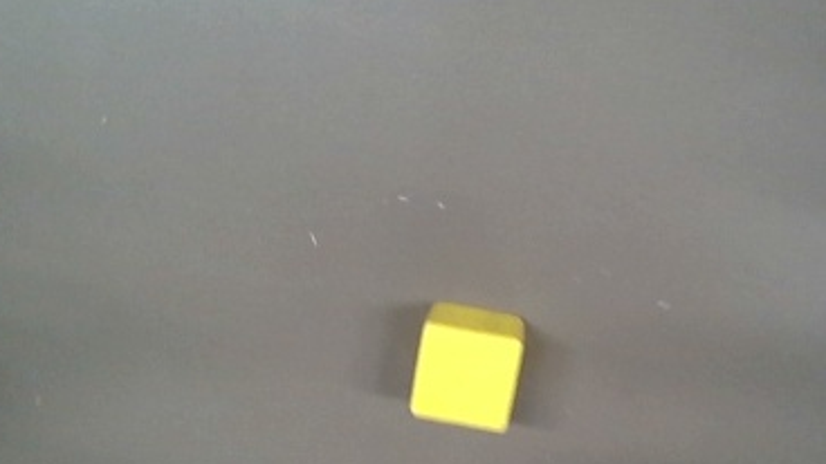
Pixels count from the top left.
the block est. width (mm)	51
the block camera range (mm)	436
